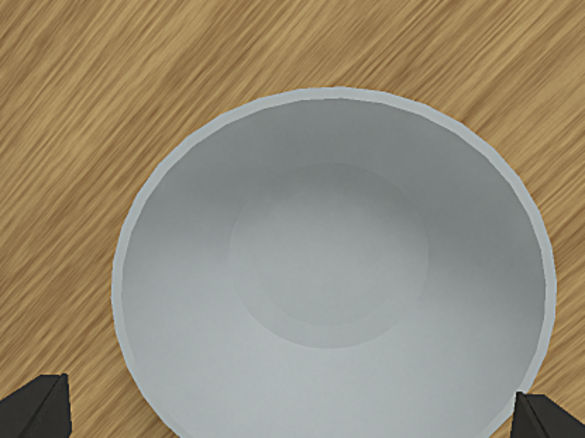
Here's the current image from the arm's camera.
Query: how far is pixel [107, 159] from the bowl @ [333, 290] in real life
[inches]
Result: I'd say 3.5 in.
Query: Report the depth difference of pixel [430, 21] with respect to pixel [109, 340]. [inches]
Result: Just about -1.5 in.
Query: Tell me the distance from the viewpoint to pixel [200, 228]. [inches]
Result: Depth: 9.0 in.
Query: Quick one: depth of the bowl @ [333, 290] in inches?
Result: Roughly 9.6 in.
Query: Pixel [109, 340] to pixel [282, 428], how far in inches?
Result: About 2.8 in apart.
